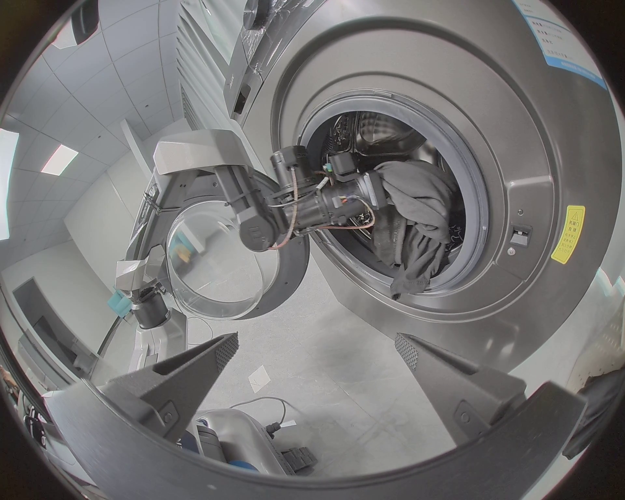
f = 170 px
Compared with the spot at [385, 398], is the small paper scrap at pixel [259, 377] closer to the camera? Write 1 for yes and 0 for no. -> 0
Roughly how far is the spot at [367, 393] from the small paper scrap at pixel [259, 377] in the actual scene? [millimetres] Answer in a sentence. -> The distance of the spot at [367, 393] from the small paper scrap at pixel [259, 377] is about 425 millimetres.
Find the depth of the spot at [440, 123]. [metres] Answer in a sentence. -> Measured from the camera, the spot at [440, 123] is 0.10 metres away.
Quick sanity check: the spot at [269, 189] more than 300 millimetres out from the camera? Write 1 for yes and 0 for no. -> 1
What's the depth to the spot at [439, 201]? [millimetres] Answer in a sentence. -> Relative to the camera, the spot at [439, 201] sits at a depth of 171 millimetres.
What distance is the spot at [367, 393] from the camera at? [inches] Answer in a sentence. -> The spot at [367, 393] lies at roughly 15 inches from the camera.
